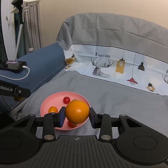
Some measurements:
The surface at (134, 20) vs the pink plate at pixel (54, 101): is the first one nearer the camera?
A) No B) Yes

A)

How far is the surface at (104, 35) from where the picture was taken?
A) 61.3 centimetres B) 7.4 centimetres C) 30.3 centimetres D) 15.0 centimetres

A)

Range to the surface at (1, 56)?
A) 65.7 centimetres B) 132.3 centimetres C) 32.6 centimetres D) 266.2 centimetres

B)

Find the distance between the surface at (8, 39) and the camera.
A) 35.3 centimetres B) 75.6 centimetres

B)

